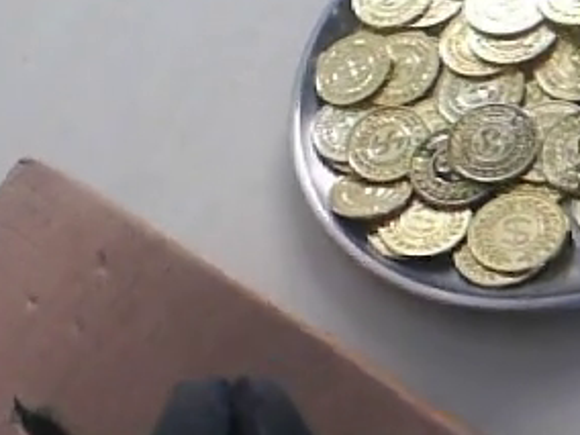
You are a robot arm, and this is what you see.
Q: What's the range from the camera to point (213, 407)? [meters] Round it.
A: 0.11 meters
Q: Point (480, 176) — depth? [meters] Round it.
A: 0.38 meters
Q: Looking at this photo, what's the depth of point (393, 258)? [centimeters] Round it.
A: 38 centimeters
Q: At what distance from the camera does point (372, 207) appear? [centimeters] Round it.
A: 39 centimeters
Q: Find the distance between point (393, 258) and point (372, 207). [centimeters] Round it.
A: 2 centimeters
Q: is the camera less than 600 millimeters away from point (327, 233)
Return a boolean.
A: true
